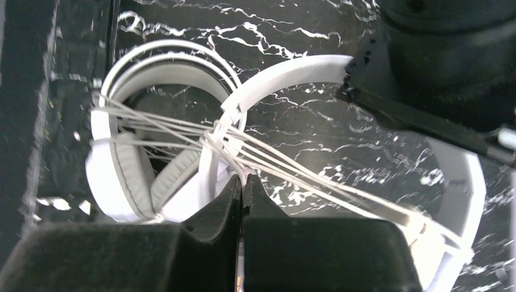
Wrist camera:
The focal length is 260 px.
Q: x, y, z in m of the padded ear cup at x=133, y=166 relative to the camera (x right, y down, z forward)?
A: (-0.126, 0.018, 0.265)
Q: Using camera axes x right, y down, z forward, what displacement in m would take the gripper's fingertips to the white headphones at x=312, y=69?
A: (0.046, -0.074, 0.039)
